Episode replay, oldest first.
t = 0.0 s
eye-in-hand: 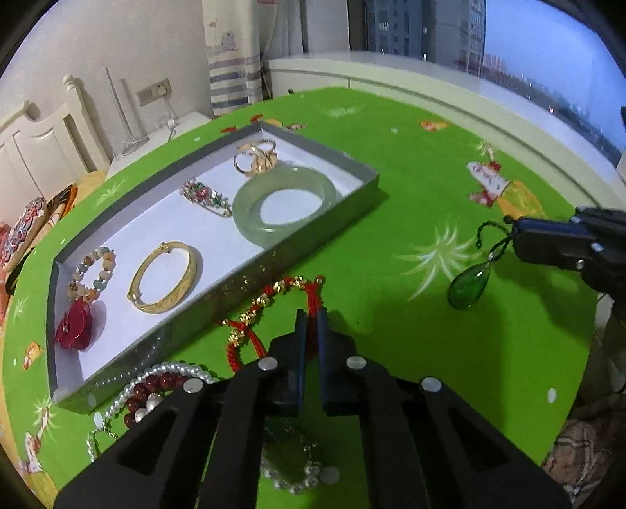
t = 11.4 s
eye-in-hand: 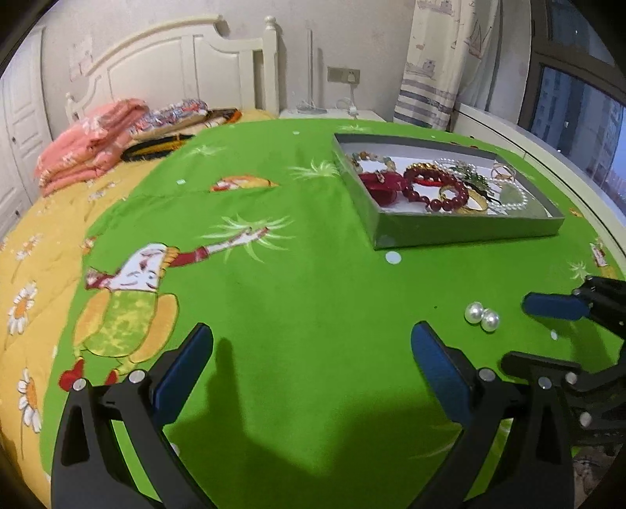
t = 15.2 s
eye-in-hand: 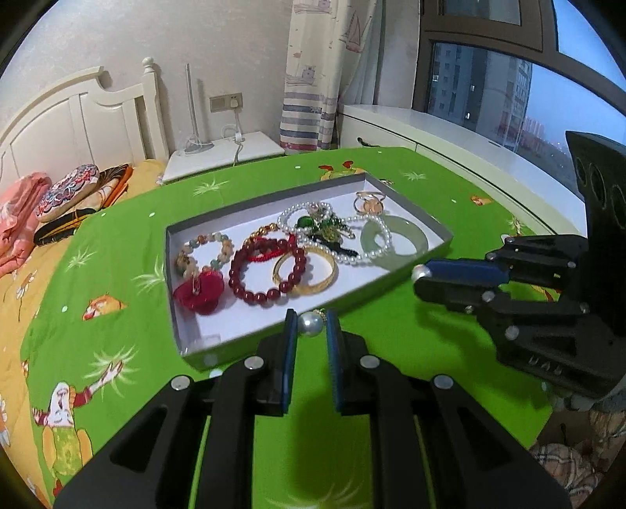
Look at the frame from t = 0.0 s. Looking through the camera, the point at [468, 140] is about twenty-six centimetres away.
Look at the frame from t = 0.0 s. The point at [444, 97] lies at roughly twenty-nine centimetres from the camera.
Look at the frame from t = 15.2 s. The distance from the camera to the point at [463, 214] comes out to thirty-four centimetres.
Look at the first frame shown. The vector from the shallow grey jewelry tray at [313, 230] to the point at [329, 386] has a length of nine centimetres.
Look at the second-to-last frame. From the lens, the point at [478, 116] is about fifty-eight centimetres away.
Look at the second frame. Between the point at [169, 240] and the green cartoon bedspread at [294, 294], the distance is twelve centimetres.
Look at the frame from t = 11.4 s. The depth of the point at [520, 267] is sixteen centimetres.
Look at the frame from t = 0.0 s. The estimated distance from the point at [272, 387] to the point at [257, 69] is eighty-seven centimetres.
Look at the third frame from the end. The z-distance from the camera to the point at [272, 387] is seven centimetres.
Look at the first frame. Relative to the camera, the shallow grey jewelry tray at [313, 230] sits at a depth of fifteen centimetres.
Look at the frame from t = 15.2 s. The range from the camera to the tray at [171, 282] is twenty centimetres.
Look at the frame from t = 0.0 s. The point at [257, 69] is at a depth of sixty-one centimetres.
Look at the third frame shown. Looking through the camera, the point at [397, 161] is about forty-eight centimetres away.
